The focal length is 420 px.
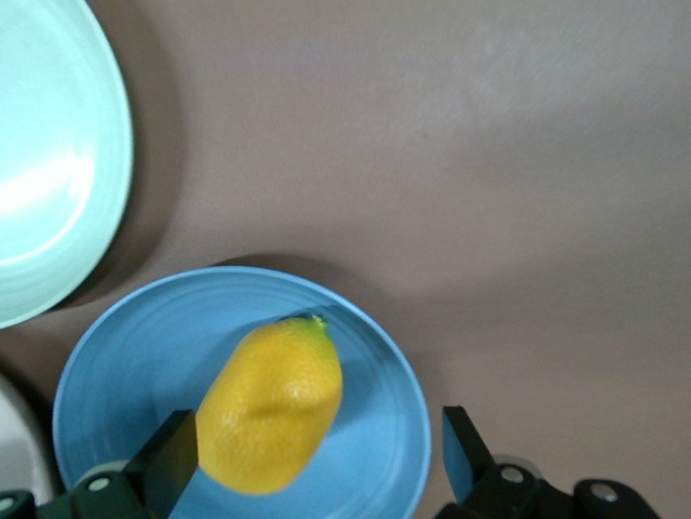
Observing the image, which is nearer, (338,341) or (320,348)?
(320,348)

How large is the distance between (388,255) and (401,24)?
0.112m

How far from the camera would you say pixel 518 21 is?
19.6 cm

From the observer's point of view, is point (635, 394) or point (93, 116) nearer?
point (93, 116)

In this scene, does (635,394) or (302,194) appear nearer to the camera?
(302,194)

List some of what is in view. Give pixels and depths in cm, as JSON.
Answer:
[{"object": "lemon", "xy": [271, 406], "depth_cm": 17.7}]

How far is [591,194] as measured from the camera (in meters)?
0.213

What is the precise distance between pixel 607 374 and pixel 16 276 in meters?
0.320

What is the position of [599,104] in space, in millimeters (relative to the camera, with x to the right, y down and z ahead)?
(124, -77, 204)

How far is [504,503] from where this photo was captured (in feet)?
0.308

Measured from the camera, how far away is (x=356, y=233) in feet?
0.715

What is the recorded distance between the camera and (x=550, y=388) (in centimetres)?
23.6

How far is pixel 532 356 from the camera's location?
0.232 metres

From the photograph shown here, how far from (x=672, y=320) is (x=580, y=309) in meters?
0.052

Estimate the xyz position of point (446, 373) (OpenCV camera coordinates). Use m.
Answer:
(0.055, 0.063, 0.235)

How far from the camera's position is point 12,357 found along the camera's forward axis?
0.233 m

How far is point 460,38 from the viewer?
0.650ft

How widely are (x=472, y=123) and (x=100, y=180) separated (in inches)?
7.04
